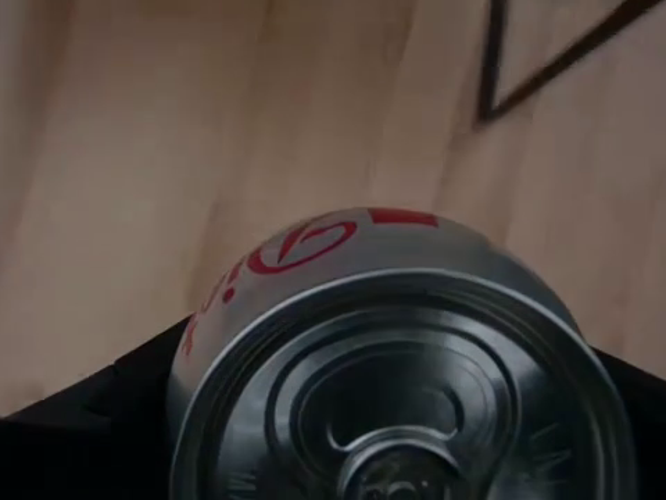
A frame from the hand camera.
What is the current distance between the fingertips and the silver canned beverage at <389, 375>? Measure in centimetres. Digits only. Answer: 4.3
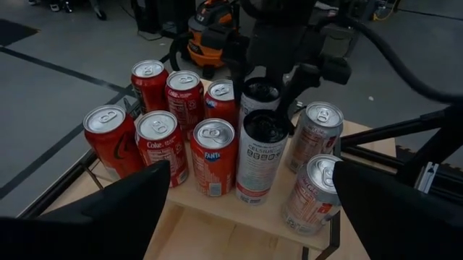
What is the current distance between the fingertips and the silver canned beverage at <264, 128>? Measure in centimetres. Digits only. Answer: 16.9
